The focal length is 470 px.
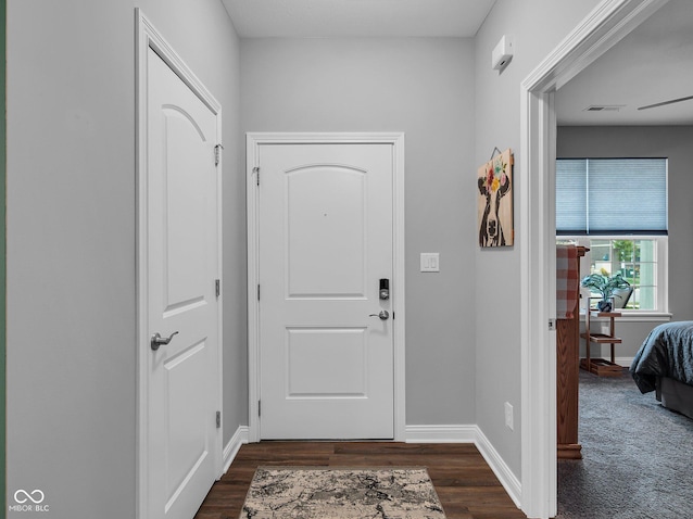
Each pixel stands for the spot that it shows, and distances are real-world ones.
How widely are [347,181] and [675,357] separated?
9.66ft

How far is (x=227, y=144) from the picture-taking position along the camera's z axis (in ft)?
9.16

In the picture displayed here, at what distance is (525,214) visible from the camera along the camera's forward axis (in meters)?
2.23

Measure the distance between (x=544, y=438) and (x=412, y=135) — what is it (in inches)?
78.1

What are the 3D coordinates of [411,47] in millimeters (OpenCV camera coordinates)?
(434, -1424, 3121)

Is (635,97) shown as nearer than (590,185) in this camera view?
Yes

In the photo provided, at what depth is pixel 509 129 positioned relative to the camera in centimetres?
245

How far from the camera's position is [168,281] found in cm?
187

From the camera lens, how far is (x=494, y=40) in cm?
271

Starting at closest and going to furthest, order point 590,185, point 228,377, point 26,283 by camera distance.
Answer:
point 26,283, point 228,377, point 590,185

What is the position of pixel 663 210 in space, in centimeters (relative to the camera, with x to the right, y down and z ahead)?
(366, -57, 537)

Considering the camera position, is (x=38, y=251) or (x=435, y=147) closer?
(x=38, y=251)

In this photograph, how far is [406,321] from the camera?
313cm

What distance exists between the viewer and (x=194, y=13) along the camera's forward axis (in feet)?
7.20

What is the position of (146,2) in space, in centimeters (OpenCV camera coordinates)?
(-72, -92, 167)

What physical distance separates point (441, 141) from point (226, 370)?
2014 millimetres

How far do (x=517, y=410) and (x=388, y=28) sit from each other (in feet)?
7.95

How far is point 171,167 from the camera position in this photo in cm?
191

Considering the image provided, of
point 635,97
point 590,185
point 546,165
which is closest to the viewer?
point 546,165

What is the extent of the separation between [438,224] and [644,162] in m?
3.71

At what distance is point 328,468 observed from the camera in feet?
8.82

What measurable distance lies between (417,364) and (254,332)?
111 centimetres

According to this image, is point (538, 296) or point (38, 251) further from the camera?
point (538, 296)
